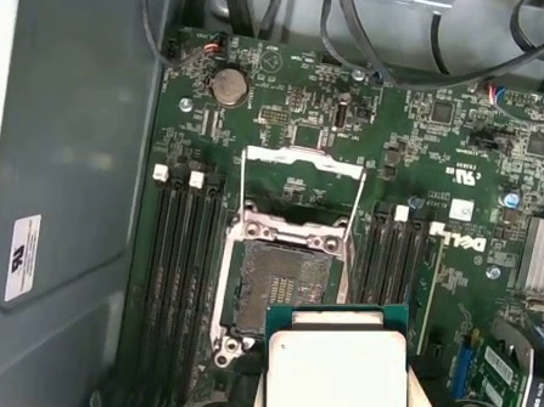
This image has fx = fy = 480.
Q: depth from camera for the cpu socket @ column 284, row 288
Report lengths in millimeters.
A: 287 mm
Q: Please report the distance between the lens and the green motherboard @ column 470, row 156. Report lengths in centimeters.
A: 27.2 cm
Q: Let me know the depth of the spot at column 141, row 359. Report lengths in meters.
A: 0.304 m
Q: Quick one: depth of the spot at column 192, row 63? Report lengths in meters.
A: 0.282 m
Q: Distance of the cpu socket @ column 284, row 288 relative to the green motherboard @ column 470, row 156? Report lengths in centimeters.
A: 13.4 cm
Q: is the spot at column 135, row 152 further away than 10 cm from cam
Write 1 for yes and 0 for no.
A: 1
